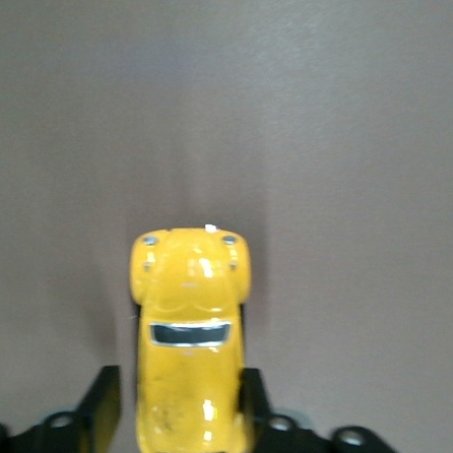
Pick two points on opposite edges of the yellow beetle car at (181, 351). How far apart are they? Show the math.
True span ~ 3.7 cm
Edges: (138, 351), (243, 351)
Span in the image = 243 - 138 = 105 px
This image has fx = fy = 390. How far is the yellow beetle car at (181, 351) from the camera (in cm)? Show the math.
Depth = focal length * true span / span in the image = 390 * 3.7 / 105 = 13.7 cm
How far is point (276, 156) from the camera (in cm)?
16.5
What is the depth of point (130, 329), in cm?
16.9
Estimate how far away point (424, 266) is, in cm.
16.8
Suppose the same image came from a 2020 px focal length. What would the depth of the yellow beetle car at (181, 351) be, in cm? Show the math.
Depth = focal length * true span / span in the image = 2020 * 3.7 / 105 = 71.2 cm
